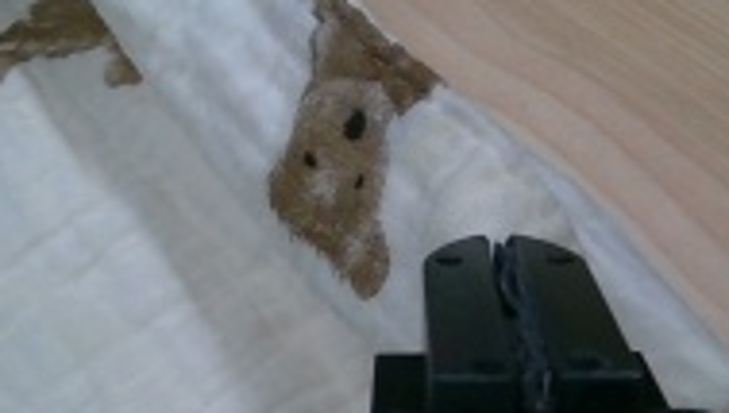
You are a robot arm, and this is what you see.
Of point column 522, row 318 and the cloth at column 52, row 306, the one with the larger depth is the cloth at column 52, row 306.
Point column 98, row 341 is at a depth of twenty-one centimetres.
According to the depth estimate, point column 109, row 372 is twenty centimetres from the camera.
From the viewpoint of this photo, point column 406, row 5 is twenty-six centimetres away.
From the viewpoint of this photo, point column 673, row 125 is twenty-two centimetres away.
